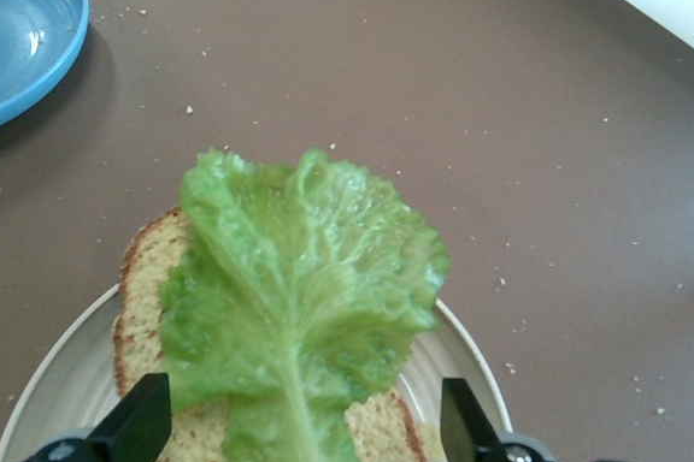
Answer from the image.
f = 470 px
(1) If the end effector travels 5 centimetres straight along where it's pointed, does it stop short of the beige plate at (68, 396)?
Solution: nope
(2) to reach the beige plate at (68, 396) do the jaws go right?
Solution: nope
